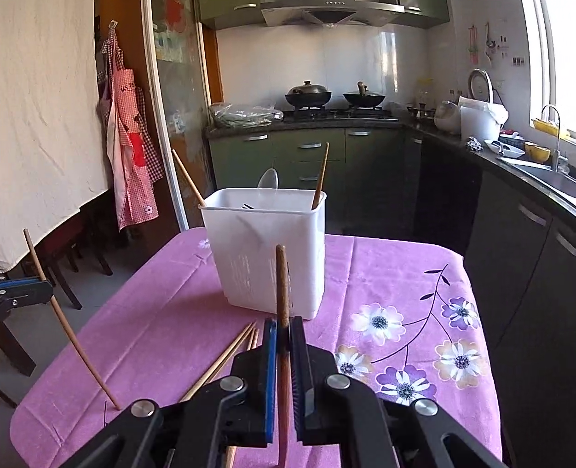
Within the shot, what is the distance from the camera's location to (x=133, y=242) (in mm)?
2112

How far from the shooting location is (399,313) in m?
0.35

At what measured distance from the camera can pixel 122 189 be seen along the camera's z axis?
116.4 cm

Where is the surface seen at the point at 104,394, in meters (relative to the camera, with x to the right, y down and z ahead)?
(-0.229, 0.194, 0.255)

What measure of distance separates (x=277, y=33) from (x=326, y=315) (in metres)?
2.23

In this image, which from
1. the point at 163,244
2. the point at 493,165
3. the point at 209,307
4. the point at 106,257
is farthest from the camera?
the point at 106,257

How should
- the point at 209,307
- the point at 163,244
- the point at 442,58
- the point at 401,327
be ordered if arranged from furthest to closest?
the point at 442,58
the point at 163,244
the point at 209,307
the point at 401,327

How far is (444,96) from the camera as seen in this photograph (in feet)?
5.65

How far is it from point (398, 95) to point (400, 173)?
0.78 meters

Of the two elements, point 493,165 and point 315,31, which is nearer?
point 493,165

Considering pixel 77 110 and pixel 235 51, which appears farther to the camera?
pixel 235 51

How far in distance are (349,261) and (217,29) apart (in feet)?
7.33

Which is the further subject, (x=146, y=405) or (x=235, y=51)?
(x=235, y=51)

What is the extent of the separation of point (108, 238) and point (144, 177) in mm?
1242

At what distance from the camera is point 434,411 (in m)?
0.06

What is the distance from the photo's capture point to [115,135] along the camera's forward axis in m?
1.09

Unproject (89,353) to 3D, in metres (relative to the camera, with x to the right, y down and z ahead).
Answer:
(-0.292, 0.169, 0.313)

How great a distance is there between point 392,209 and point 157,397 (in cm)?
193.5

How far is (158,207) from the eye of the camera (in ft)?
4.41

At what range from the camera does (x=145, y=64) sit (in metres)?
1.01

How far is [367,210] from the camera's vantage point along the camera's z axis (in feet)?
6.41

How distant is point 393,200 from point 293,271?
1.76m

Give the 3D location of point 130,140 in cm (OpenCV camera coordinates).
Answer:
(-71.1, -44.6, 110.5)
